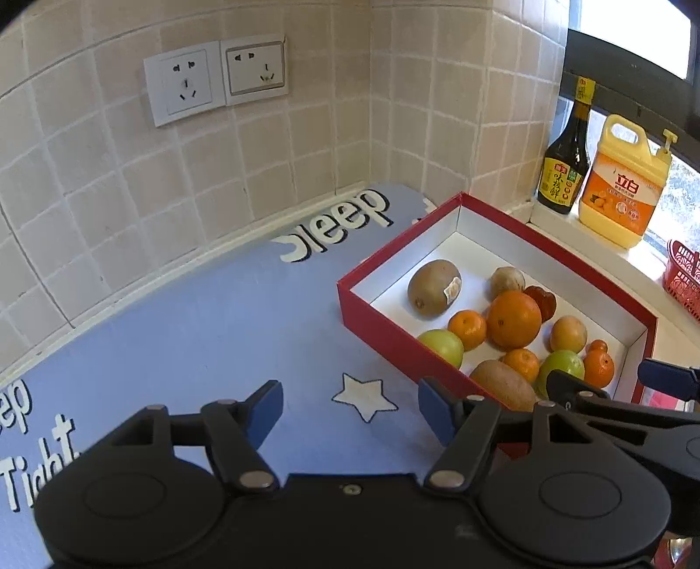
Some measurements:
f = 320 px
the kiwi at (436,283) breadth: 6.4cm
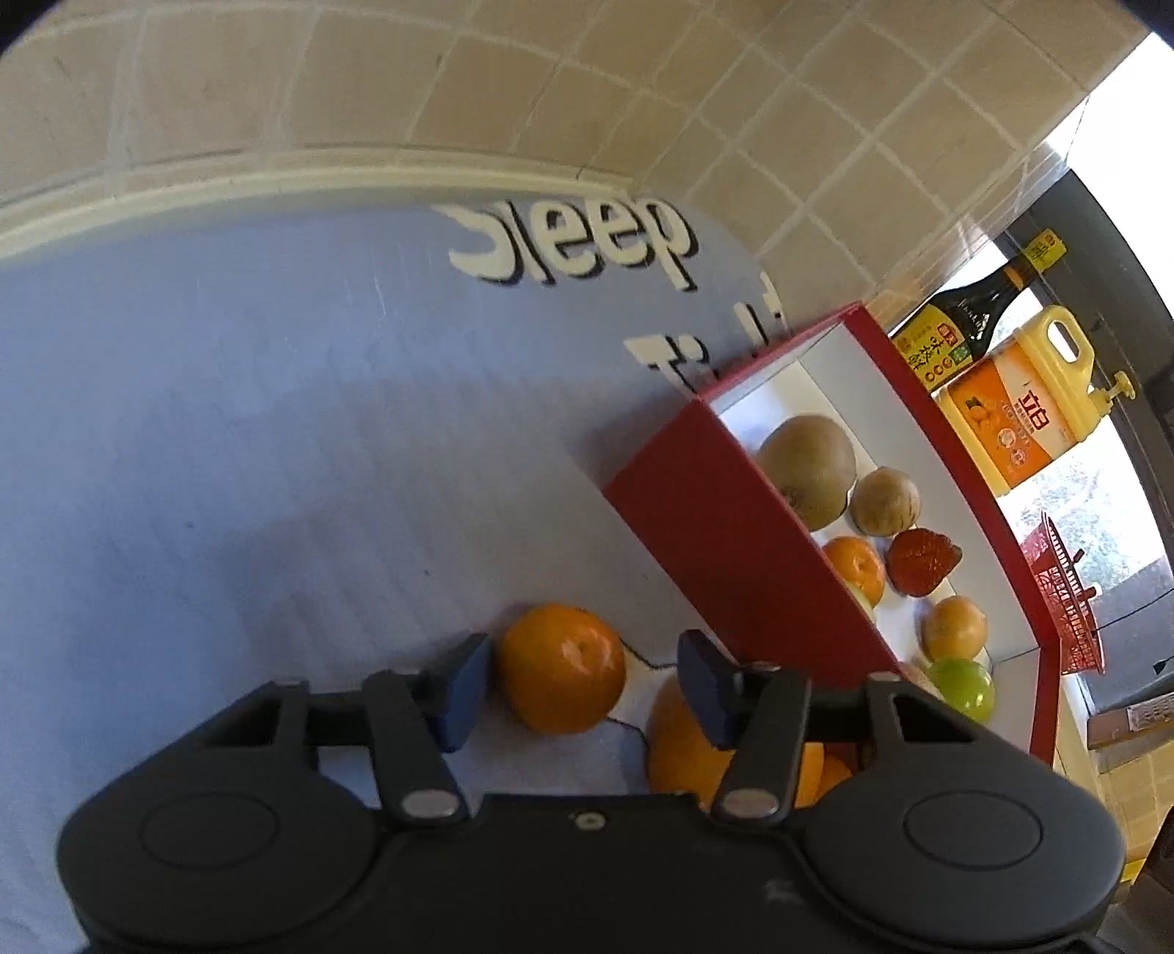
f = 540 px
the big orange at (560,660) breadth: 3.8cm
